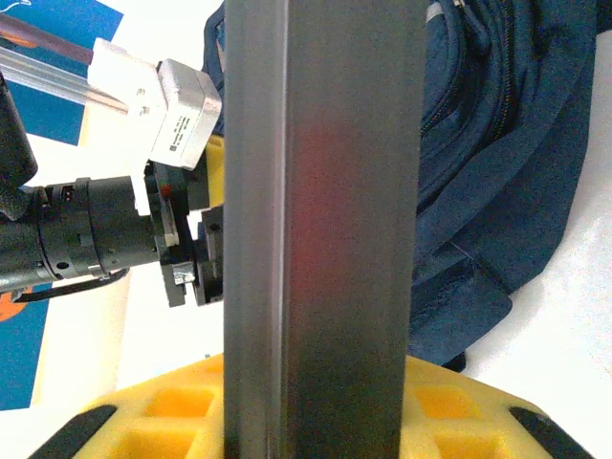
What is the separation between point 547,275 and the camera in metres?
0.192

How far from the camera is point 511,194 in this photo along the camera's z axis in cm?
18.8

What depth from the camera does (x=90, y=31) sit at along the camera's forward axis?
2.163ft

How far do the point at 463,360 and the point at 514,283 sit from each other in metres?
0.057

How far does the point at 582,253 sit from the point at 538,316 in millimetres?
38

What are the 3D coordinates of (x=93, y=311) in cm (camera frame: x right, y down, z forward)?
(-43.6, 17.3, 77.3)

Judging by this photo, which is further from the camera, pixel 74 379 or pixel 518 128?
pixel 74 379

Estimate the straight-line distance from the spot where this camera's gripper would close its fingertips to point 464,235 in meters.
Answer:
0.126

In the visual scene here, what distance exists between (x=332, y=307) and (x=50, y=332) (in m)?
0.852

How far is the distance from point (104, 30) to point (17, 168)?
610 mm

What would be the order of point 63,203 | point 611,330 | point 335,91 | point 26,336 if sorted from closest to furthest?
point 335,91 → point 611,330 → point 63,203 → point 26,336

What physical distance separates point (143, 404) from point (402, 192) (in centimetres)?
5.5

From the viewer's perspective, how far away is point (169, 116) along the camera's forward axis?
0.177 meters

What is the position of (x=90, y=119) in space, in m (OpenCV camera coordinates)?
(-0.472, -0.242, 0.825)

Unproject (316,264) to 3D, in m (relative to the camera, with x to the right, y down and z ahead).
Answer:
(0.002, 0.005, 0.053)

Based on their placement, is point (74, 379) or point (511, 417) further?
point (74, 379)

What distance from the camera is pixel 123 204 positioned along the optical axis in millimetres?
214

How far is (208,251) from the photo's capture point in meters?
0.209

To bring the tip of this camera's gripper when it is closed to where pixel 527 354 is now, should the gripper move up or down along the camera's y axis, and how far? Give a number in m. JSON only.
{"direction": "down", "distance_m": 0.031}

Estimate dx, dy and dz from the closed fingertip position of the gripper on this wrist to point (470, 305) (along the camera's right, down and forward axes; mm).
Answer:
(80, 4, 88)

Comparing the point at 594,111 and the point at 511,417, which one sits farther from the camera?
the point at 594,111

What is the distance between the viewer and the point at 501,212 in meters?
0.188

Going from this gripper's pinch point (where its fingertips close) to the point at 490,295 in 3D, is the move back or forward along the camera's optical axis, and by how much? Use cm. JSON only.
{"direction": "forward", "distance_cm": 9.0}

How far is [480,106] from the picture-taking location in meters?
0.195

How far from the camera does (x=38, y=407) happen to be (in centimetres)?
69.4

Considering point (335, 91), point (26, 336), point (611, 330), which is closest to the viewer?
point (335, 91)

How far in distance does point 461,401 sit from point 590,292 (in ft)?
0.510
